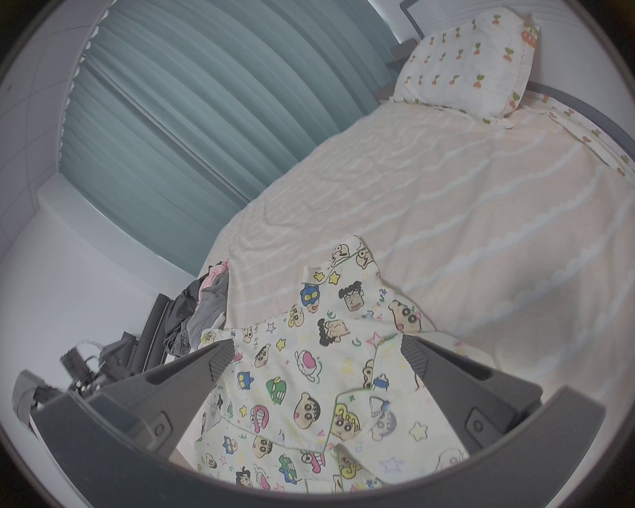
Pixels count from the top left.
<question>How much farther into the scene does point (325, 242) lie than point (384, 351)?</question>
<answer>Approximately 22.1 centimetres.</answer>
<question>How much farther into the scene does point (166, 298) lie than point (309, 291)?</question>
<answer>Approximately 153.0 centimetres.</answer>
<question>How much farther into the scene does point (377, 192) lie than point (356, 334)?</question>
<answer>Approximately 16.0 centimetres.</answer>
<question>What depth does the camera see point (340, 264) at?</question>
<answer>Its depth is about 33.7 centimetres.</answer>
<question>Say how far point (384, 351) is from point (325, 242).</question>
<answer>I'd say 26.9 centimetres.</answer>
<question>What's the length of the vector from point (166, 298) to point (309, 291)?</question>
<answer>~254.5 centimetres</answer>
